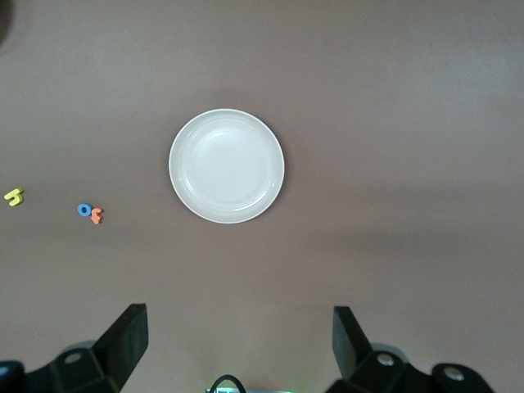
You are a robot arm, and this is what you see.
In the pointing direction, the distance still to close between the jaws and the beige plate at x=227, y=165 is 41 centimeters.
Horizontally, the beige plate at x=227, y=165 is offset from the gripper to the left.
